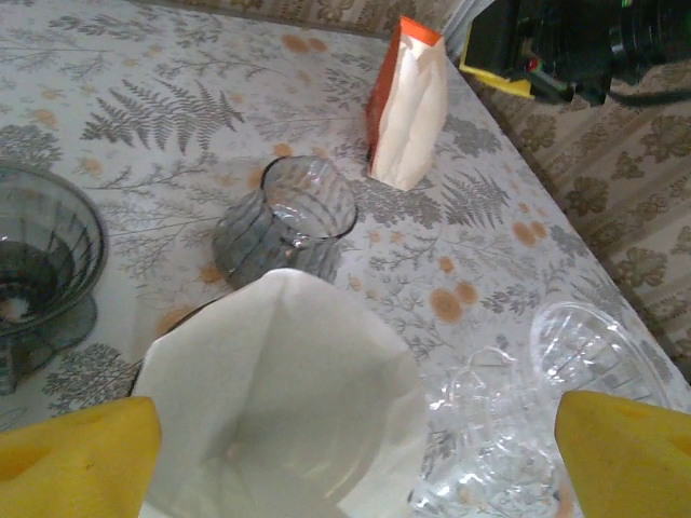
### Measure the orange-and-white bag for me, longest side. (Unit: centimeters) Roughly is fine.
17 cm

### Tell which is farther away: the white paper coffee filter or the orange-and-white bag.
the orange-and-white bag

